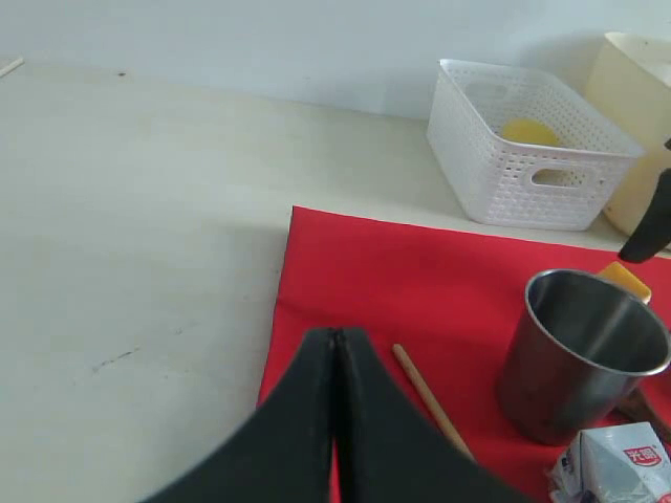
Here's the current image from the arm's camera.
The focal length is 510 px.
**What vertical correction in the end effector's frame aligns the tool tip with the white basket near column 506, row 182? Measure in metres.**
Down: 0.051 m.

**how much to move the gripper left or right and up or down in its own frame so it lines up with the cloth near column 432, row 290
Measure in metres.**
Right: 0.073 m; down: 0.109 m.

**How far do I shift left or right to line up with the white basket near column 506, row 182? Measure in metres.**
Right: 0.152 m.

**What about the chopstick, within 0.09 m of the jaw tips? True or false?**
False.

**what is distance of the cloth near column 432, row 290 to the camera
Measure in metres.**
Approximately 0.388 m.

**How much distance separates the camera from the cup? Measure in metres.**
Approximately 0.319 m.

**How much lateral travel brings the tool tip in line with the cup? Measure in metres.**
Right: 0.154 m.

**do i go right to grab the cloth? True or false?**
True.

